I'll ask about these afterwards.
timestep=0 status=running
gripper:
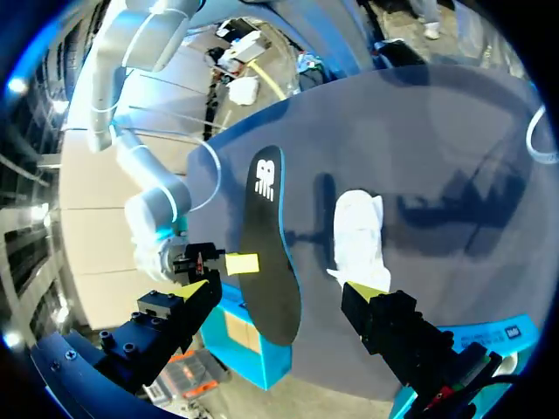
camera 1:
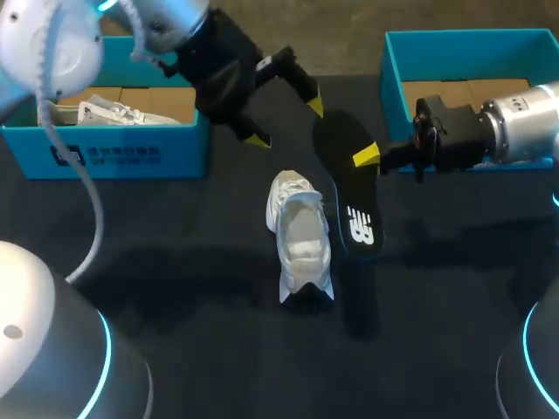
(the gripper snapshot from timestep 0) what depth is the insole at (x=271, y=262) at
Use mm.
about 206 millimeters
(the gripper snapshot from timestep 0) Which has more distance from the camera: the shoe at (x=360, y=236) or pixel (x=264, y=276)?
the shoe at (x=360, y=236)
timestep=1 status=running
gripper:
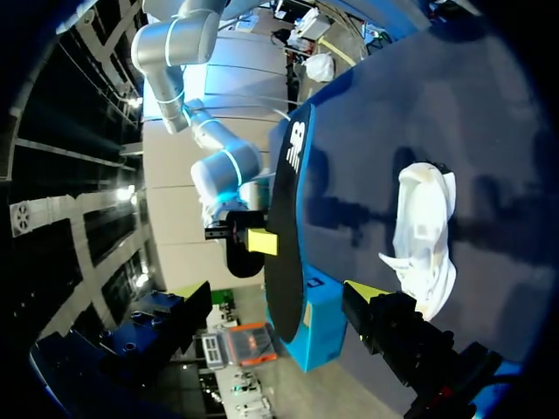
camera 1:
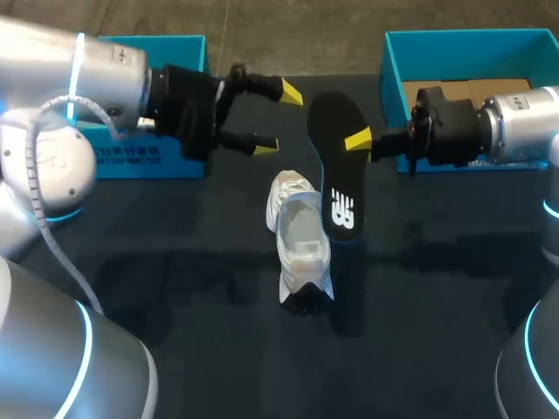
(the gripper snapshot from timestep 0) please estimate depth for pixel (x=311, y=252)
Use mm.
about 468 millimeters
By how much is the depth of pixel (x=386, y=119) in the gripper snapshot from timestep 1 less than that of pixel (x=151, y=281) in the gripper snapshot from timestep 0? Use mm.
1537 millimeters
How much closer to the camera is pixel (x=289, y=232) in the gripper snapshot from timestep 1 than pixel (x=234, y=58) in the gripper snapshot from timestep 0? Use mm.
1498 millimeters
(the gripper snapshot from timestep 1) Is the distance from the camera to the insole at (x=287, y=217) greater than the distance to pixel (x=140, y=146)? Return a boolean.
false
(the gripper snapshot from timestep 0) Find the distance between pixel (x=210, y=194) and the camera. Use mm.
about 760 millimeters
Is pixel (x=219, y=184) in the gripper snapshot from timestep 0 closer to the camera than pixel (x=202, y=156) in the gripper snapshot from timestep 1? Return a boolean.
true
